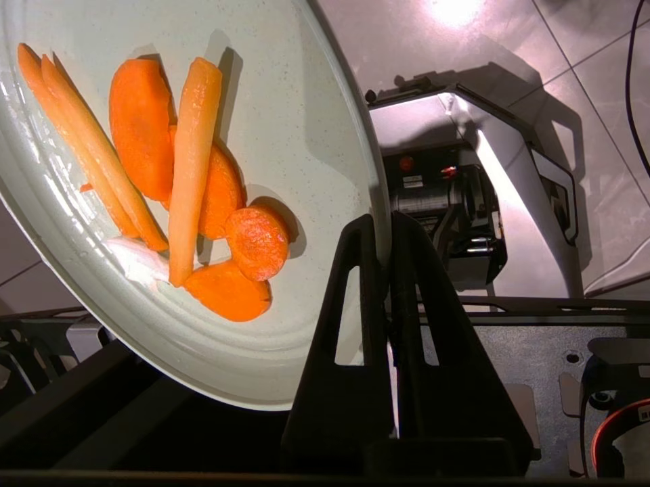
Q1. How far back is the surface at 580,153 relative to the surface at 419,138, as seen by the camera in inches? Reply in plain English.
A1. Seen from the camera, the surface at 580,153 lies further off than the surface at 419,138 by about 5.2 in.

